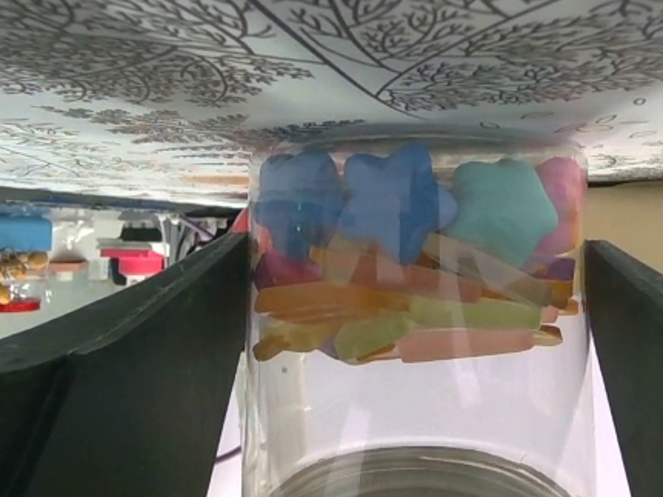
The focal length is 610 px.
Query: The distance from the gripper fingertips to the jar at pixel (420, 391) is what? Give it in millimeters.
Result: about 43 millimeters
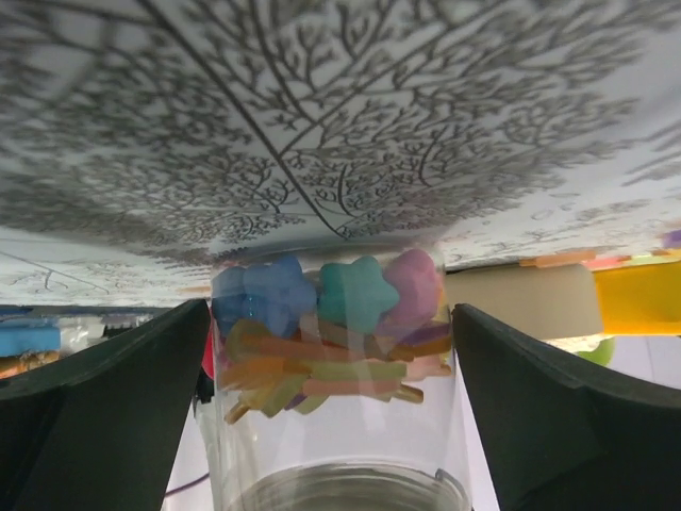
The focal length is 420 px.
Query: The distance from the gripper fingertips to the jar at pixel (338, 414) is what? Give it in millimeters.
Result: about 39 millimeters
